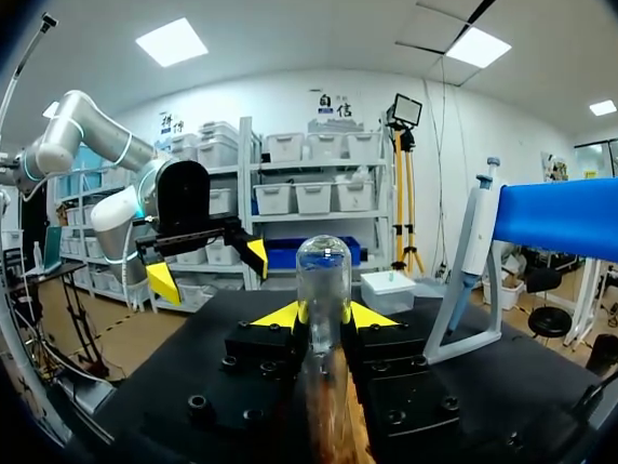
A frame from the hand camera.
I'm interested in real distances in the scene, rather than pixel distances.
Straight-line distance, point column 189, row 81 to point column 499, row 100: 4.410 metres.
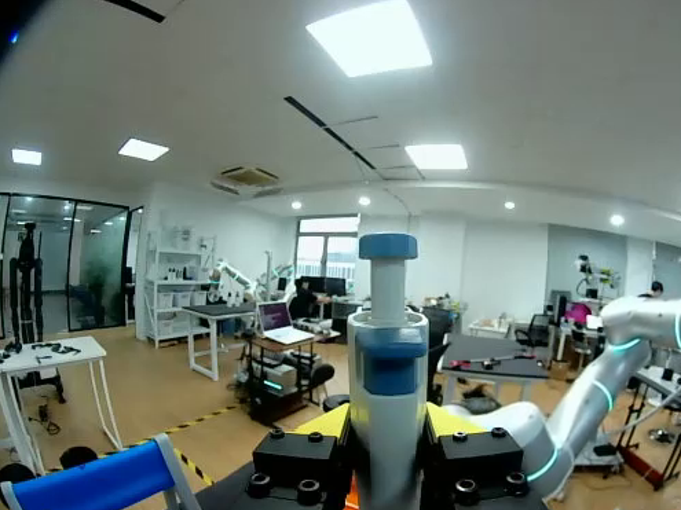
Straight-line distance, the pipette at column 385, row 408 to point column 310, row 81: 2.302 metres.
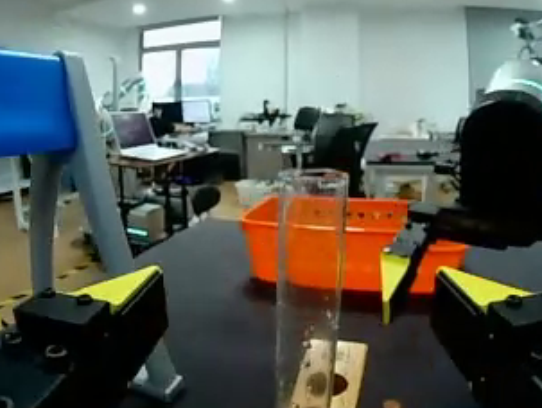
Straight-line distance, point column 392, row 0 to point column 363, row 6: 0.436 metres.
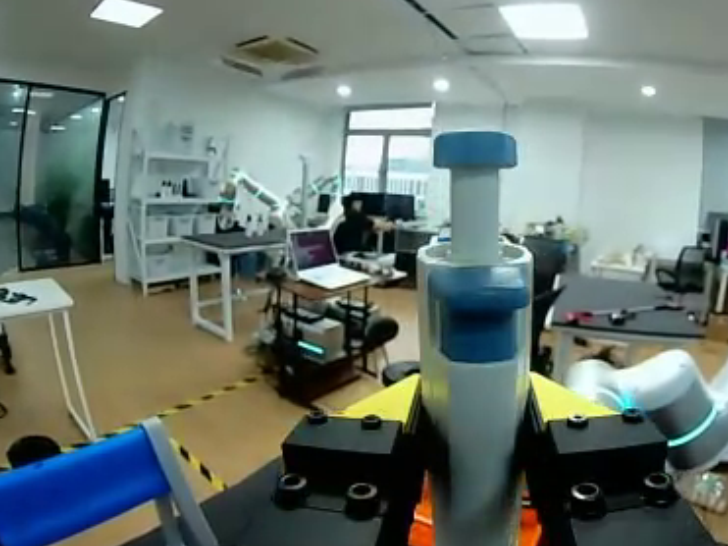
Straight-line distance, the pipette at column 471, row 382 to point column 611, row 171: 5.199 metres.
